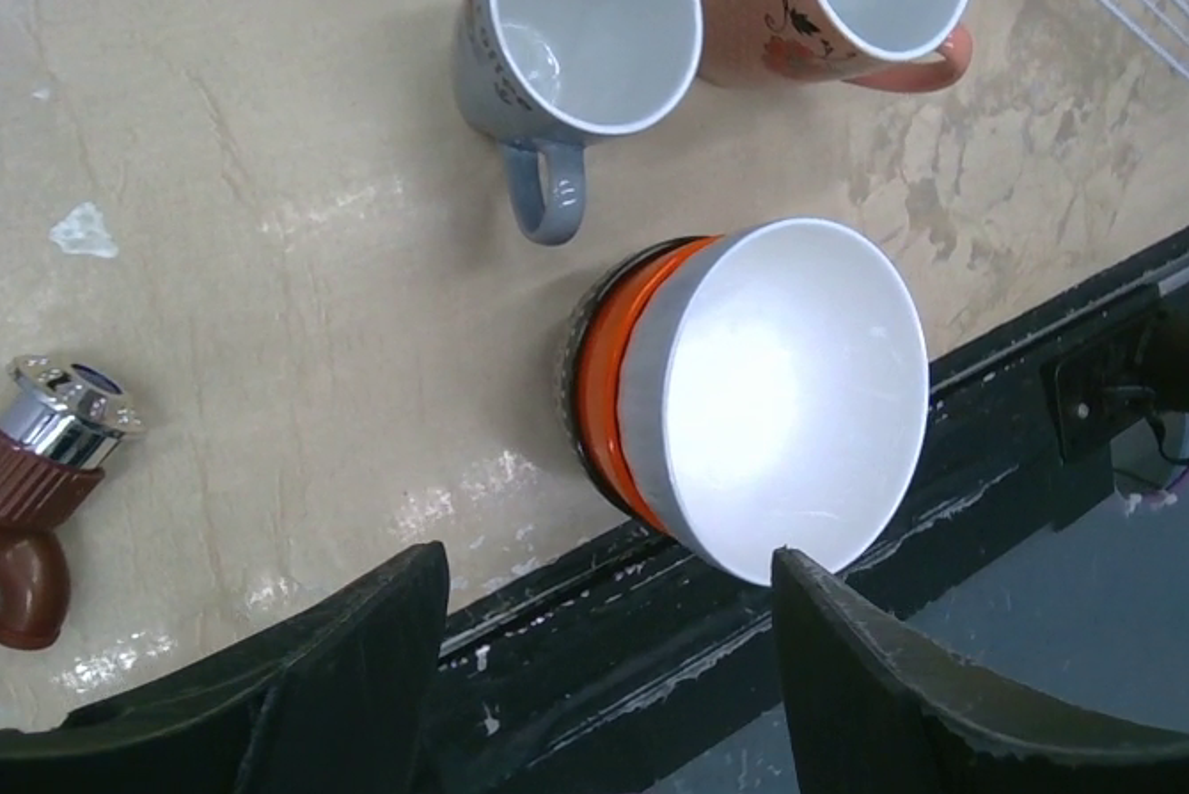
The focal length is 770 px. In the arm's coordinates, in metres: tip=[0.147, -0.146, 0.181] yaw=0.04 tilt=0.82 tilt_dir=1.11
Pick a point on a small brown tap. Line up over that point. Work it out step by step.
Small brown tap: at (16, 466)
Spot straight below the gripper: (419, 433)
Offset right in the picture ≈ -0.120 m
Offset up in the picture ≈ 0.003 m
Picture right, in the arm's axes = (cos(yaw), sin(yaw)) = (cos(0.04), sin(0.04)) = (0.999, 0.040)
Picture up, in the arm's axes = (-sin(yaw), cos(yaw)) = (-0.040, 0.999)
Move = offset right × picture right + offset up × picture up = -0.120 × (0.999, 0.040) + 0.003 × (-0.040, 0.999) = (-0.120, -0.002) m
Target = tip + move = (0.147, -0.146) + (-0.120, -0.002) = (0.027, -0.148) m
Length of the move = √((-0.120)² + (-0.002)²) = 0.120 m
Lined up before moving (within 0.02 m)? 0.120 ≥ 0.02, so no
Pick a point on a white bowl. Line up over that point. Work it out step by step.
White bowl: at (774, 368)
Spot straight below the gripper: (419, 433)
Offset right in the picture ≈ 0.102 m
Offset up in the picture ≈ 0.029 m
Picture right, in the arm's axes = (cos(yaw), sin(yaw)) = (cos(0.04), sin(0.04)) = (0.999, 0.040)
Picture up, in the arm's axes = (-sin(yaw), cos(yaw)) = (-0.040, 0.999)
Move = offset right × picture right + offset up × picture up = 0.102 × (0.999, 0.040) + 0.029 × (-0.040, 0.999) = (0.101, 0.033) m
Target = tip + move = (0.147, -0.146) + (0.101, 0.033) = (0.248, -0.113) m
Length of the move = √(0.101² + 0.033²) = 0.106 m
Lined up before moving (within 0.02 m)? 0.106 ≥ 0.02, so no
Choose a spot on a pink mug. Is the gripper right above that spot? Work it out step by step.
Pink mug: at (778, 43)
Spot straight below the gripper: (419, 433)
Offset right in the picture ≈ 0.114 m
Offset up in the picture ≈ 0.143 m
Picture right, in the arm's axes = (cos(yaw), sin(yaw)) = (cos(0.04), sin(0.04)) = (0.999, 0.040)
Picture up, in the arm's axes = (-sin(yaw), cos(yaw)) = (-0.040, 0.999)
Move = offset right × picture right + offset up × picture up = 0.114 × (0.999, 0.040) + 0.143 × (-0.040, 0.999) = (0.108, 0.147) m
Target = tip + move = (0.147, -0.146) + (0.108, 0.147) = (0.255, 0.001) m
Length of the move = √(0.108² + 0.147²) = 0.182 m
Lined up (within 0.02 m)? 0.182 ≥ 0.02, so no
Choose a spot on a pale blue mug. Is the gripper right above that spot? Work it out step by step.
Pale blue mug: at (575, 70)
Spot straight below the gripper: (419, 433)
Offset right in the picture ≈ 0.055 m
Offset up in the picture ≈ 0.137 m
Picture right, in the arm's axes = (cos(yaw), sin(yaw)) = (cos(0.04), sin(0.04)) = (0.999, 0.040)
Picture up, in the arm's axes = (-sin(yaw), cos(yaw)) = (-0.040, 0.999)
Move = offset right × picture right + offset up × picture up = 0.055 × (0.999, 0.040) + 0.137 × (-0.040, 0.999) = (0.049, 0.139) m
Target = tip + move = (0.147, -0.146) + (0.049, 0.139) = (0.196, -0.007) m
Length of the move = √(0.049² + 0.139²) = 0.147 m
Lined up (within 0.02 m)? 0.147 ≥ 0.02, so no
